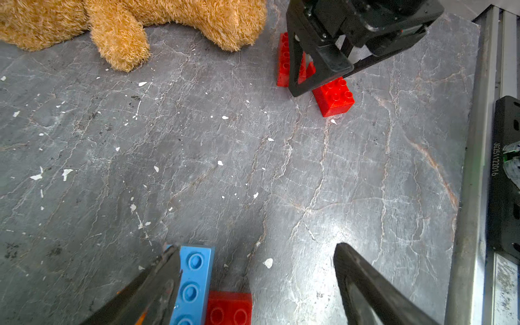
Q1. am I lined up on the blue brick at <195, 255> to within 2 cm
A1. No

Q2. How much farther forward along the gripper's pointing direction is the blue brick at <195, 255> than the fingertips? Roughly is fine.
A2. Roughly 2 cm

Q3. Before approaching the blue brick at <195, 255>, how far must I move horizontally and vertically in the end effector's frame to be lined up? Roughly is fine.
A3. Left by 4 cm, down by 2 cm

